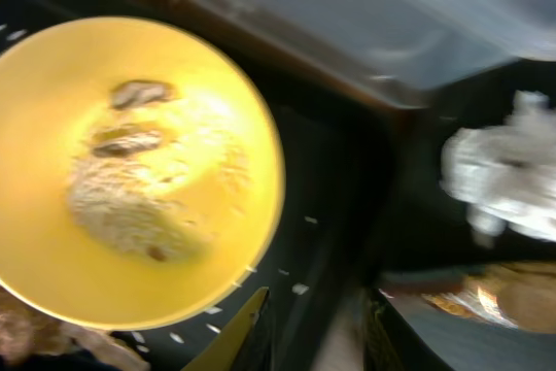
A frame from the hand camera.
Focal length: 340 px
Prompt: Is the white tissue most distant from the left or right edge of the photo? Format: JSON
Response: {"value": "left"}

Prompt: Moving the yellow bowl @ <104, 289> the least distance sideways to touch a side border, which border, right or left, would it touch? Format: JSON
Response: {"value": "left"}

Prompt: Which direction, right or left, in the camera's frame, would you tell someone to slide the gripper so it sits level with the white tissue side to side? Format: JSON
Response: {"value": "right"}

Prompt: Between the yellow bowl @ <104, 289> and the image centre, which has the larger pixel x-coordinate, the centre or the object? Format: JSON
Response: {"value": "the centre"}

